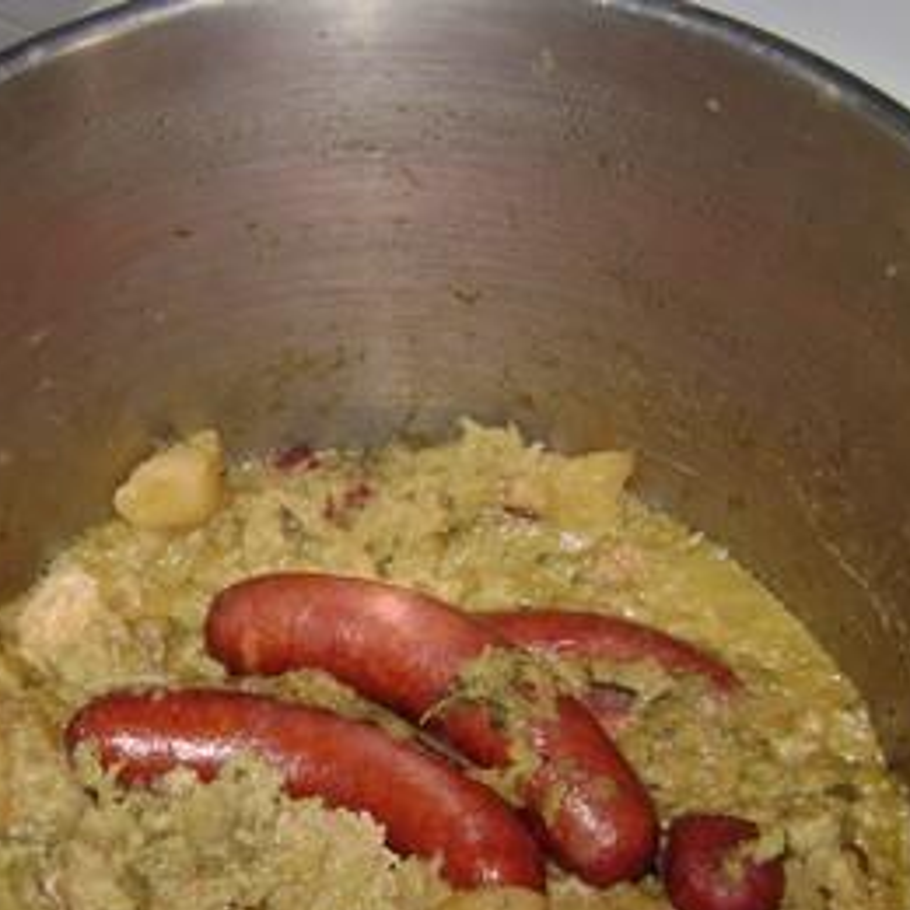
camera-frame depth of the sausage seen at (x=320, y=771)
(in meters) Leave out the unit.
0.63

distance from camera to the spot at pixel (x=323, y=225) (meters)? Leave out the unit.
0.71

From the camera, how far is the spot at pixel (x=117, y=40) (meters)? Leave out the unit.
0.64

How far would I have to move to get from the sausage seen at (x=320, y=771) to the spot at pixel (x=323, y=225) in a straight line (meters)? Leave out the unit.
0.16

